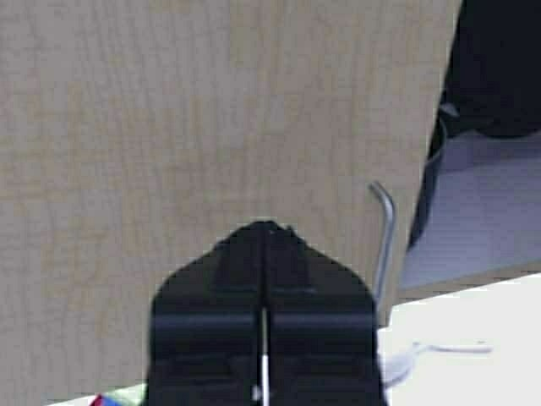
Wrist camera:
Q1. I'm trying to tell which is farther from the camera, point x=85, y=282 or the pot at x=427, y=190.
A1. pot at x=427, y=190

Q2. Give me the depth of point x=4, y=239. Measure in inches. Just the number.
A2. 11.5

Q3. I want to know how far point x=21, y=48 is from the camera. Measure in inches. Just the number.
A3. 9.7

Q4. ok so point x=8, y=152 and point x=510, y=49, which one is further away from the camera in this shot
A4. point x=510, y=49

Q5. Which is at less depth: point x=101, y=50 or point x=24, y=306?
A5. point x=101, y=50

